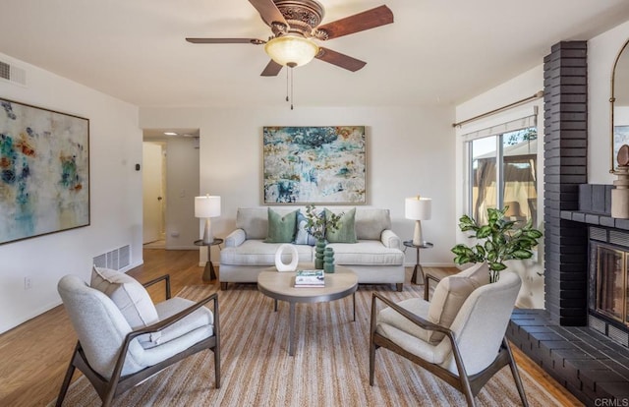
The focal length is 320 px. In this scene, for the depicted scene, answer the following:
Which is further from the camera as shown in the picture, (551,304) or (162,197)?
(162,197)

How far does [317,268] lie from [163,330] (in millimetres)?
1535

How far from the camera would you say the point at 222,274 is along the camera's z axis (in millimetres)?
3854

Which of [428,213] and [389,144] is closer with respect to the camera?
[428,213]

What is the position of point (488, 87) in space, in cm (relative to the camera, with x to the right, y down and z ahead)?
(211, -140, 382)

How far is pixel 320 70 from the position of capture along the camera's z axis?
3.22 metres

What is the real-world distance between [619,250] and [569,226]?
1.21 feet

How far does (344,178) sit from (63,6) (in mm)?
3577

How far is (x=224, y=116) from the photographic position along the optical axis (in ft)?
15.8

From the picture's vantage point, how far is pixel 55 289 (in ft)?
11.0

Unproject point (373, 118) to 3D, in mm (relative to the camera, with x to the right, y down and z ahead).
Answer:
(909, -1300, 4828)

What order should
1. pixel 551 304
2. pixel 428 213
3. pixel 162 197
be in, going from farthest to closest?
pixel 162 197 → pixel 428 213 → pixel 551 304

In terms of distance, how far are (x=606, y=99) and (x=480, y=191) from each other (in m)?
2.03

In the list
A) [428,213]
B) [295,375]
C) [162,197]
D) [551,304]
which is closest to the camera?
[295,375]

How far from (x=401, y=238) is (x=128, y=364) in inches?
157

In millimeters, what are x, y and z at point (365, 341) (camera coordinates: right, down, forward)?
(422, 1150, 2631)

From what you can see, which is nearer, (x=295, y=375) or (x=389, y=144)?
(x=295, y=375)

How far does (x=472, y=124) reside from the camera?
430 centimetres

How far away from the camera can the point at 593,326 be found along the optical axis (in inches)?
97.5

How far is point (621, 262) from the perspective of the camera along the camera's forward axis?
88.3 inches

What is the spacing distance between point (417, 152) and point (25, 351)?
4.91 m

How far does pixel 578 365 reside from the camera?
1.99 m

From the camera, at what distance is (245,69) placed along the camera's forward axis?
318cm
